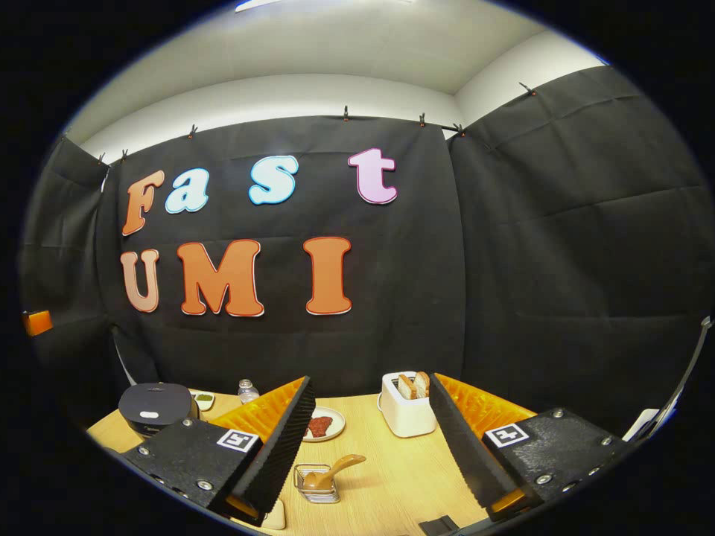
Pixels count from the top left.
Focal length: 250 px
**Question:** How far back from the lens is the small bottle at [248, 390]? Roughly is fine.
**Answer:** about 55 cm

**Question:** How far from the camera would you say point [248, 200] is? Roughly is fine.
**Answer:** about 81 cm

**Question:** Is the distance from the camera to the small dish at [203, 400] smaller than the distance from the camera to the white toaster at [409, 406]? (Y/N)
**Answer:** N

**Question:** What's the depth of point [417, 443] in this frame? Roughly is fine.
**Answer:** about 45 cm

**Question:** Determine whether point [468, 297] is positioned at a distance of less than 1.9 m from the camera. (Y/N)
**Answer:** Y

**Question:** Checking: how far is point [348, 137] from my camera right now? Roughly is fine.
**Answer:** about 88 cm

